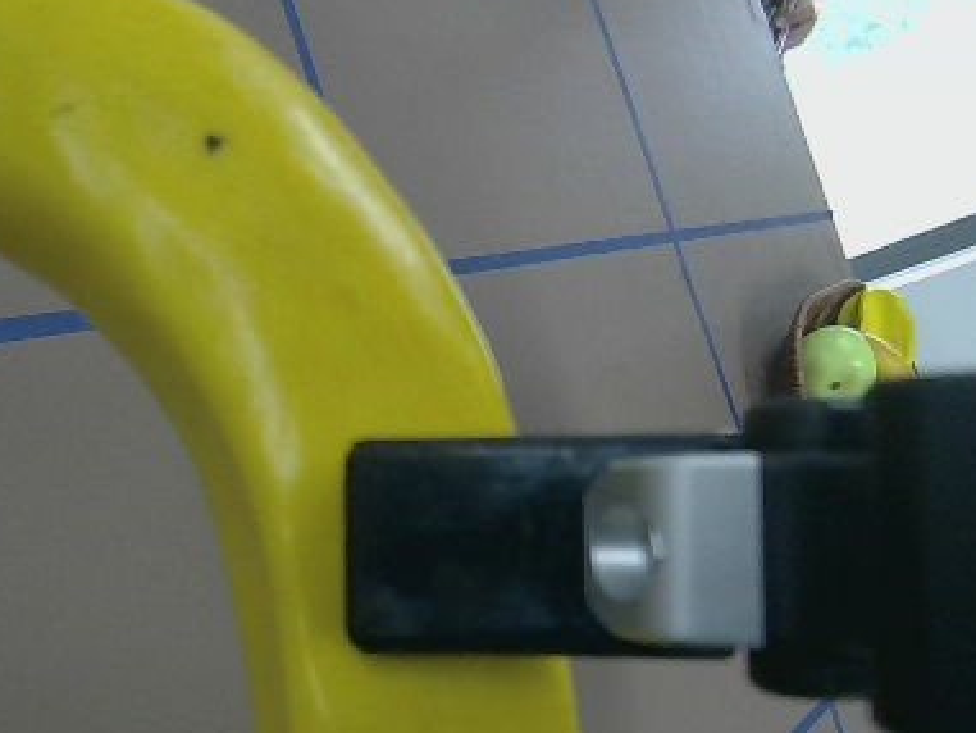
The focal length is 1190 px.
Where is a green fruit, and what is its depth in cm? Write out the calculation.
Pixel: (841, 367)
Endpoints: (803, 362), (874, 362)
Apparent size = 874 − 803 = 71 px
Real size ≈ 6.0 cm
Distance = focal length × real size ÷ apparent size = 1190 × 6.0 ÷ 71 = 100.6 cm
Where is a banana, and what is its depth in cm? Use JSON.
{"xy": [67, 111], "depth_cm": 14.2}
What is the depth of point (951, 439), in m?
0.09
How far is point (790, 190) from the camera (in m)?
1.19
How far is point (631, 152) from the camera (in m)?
0.95
